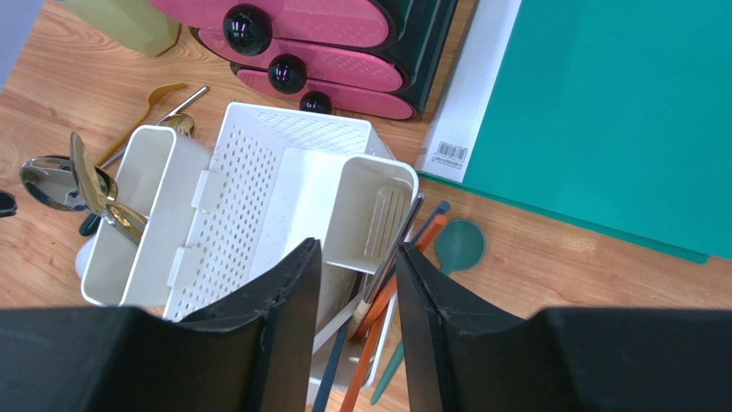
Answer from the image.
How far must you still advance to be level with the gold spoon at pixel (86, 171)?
Roughly 5.3 centimetres
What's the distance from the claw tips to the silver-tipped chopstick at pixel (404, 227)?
Roughly 5.9 centimetres
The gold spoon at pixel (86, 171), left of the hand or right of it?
Left
